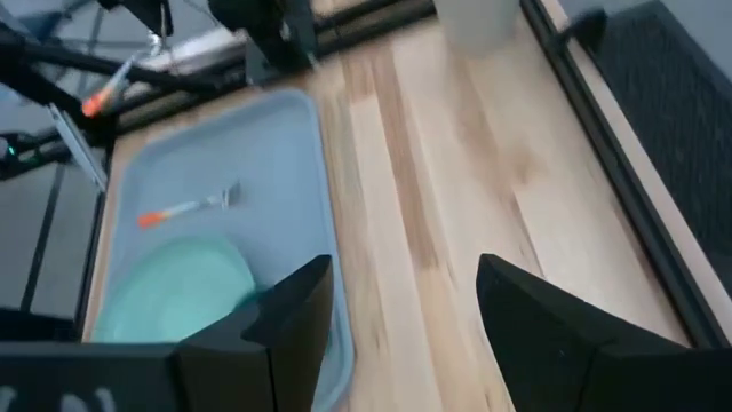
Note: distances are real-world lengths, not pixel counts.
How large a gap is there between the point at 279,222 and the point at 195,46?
450 millimetres

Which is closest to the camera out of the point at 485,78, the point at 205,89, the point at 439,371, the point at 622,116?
the point at 439,371

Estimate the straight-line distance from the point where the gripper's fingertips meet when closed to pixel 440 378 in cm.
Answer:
31.5

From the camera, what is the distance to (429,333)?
396 mm

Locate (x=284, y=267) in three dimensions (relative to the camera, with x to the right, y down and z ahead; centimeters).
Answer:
(-10.9, 7.7, 47.7)

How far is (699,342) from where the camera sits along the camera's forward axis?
315mm

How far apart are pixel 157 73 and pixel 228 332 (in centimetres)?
65.9

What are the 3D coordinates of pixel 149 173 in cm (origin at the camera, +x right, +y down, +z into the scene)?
(-37.4, -5.8, 62.5)

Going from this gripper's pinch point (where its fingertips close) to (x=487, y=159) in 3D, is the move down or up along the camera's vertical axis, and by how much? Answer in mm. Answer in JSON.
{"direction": "up", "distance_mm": 77}

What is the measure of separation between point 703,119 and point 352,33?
0.64m

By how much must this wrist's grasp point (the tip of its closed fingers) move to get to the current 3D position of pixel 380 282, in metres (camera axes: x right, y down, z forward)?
(0.003, 0.069, 0.324)

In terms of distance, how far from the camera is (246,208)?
532 millimetres

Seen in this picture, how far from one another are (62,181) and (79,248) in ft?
6.08

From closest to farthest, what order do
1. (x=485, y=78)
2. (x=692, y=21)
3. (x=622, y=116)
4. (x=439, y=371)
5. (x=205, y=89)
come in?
(x=439, y=371) → (x=622, y=116) → (x=485, y=78) → (x=205, y=89) → (x=692, y=21)

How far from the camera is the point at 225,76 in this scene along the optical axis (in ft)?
2.13

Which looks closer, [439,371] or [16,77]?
[439,371]

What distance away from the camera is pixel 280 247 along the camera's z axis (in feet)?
1.61

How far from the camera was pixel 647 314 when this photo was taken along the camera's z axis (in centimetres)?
34.3

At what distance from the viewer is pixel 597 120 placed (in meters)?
0.42

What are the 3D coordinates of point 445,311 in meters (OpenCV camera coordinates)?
(0.082, 0.113, 0.399)

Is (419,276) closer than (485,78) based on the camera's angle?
Yes

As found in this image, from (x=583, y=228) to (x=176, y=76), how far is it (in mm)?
634

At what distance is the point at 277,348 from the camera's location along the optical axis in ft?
0.21

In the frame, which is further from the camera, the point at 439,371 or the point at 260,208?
the point at 260,208

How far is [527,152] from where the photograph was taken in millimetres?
440

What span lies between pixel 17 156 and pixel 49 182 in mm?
1716

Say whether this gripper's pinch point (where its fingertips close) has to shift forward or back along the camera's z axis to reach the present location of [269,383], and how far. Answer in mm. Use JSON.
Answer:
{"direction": "back", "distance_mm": 49}
